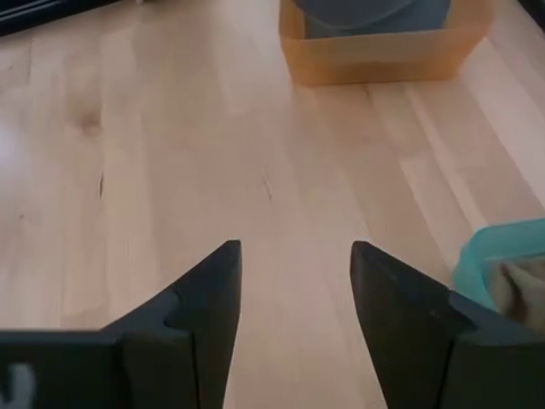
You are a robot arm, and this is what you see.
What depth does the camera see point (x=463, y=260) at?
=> 0.26 m
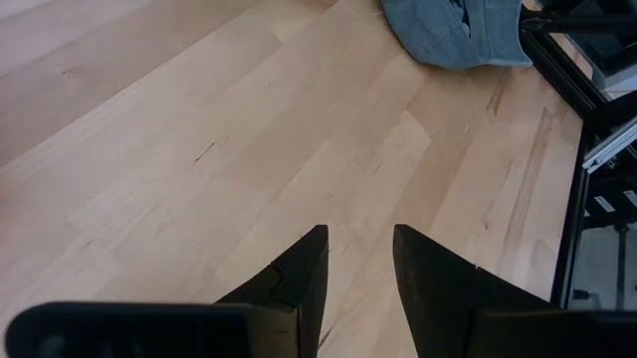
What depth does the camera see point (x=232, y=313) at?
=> 0.03 m
